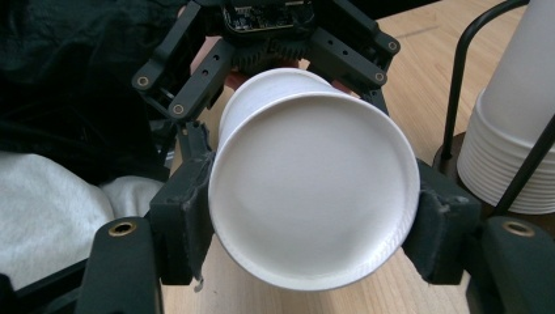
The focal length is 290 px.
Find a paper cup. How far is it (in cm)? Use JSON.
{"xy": [314, 187], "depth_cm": 7.3}
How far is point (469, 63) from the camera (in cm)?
33.9
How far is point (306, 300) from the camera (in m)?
0.209
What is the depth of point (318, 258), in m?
0.077
